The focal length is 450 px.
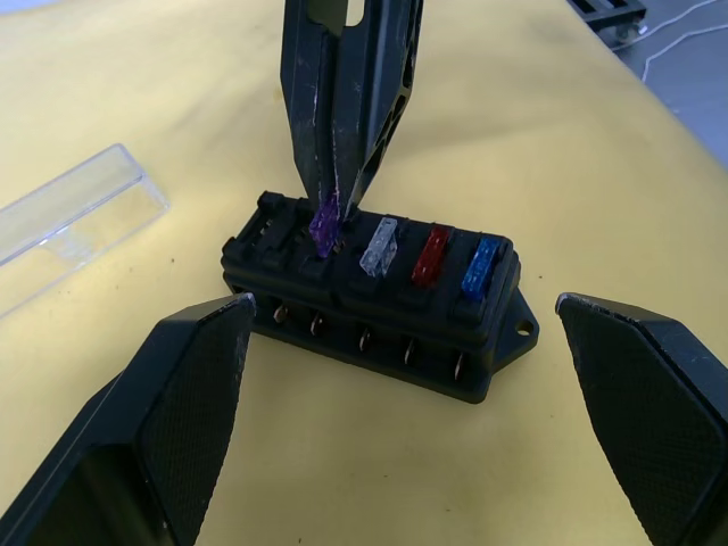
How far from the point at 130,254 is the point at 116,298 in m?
0.023

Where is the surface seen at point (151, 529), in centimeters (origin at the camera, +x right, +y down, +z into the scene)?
(-2.9, 3.6, 6.1)

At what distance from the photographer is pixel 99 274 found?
0.192 metres

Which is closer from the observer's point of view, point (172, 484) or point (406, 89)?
point (172, 484)

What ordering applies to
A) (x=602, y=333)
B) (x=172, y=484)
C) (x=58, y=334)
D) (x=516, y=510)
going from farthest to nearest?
(x=58, y=334), (x=516, y=510), (x=602, y=333), (x=172, y=484)

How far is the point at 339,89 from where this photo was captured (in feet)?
0.380

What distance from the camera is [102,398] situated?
0.062m

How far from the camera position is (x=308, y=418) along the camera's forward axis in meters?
0.143

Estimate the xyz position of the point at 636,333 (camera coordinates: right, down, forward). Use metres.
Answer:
(0.045, 0.011, 0.074)

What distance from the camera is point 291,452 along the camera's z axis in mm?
136

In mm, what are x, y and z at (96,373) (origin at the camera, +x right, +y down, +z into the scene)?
(-99, 38, 164)

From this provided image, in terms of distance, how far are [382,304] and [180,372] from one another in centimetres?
7.3

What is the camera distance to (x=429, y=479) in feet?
0.414

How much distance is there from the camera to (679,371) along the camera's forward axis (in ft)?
0.211

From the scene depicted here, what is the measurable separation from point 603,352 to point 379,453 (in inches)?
2.94

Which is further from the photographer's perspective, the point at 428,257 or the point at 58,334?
the point at 58,334

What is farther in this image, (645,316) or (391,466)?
(391,466)

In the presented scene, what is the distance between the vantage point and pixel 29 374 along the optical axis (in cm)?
16.8

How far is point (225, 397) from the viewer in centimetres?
8.4

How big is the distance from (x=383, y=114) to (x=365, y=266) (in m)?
0.043

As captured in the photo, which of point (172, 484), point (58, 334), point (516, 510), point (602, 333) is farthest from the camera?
point (58, 334)

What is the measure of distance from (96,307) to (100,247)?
3.4cm

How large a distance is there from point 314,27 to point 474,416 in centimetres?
11.8
